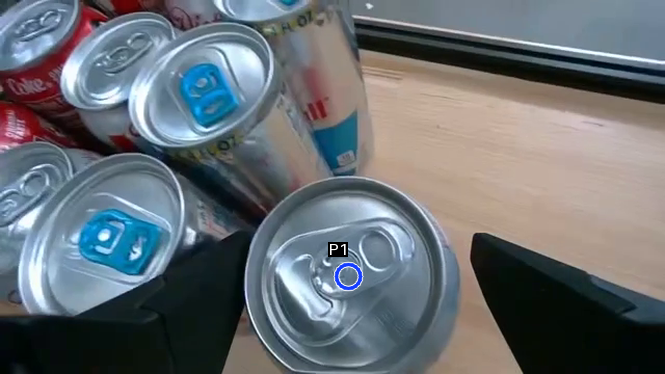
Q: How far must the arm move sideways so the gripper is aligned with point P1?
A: Left by 0.8cm
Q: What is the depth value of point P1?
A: 9.1cm
